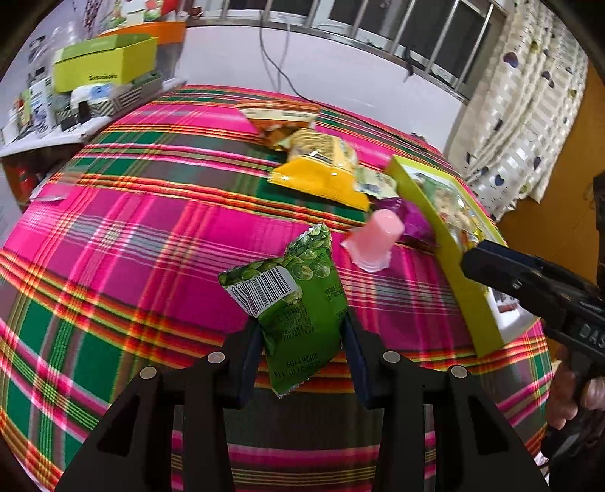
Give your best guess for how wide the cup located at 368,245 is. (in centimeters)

3.5 cm

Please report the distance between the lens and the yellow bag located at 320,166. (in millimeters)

195 mm

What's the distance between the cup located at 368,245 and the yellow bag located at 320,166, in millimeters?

80 mm

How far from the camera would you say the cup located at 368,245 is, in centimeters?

18.1 cm

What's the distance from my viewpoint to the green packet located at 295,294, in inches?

4.0 in

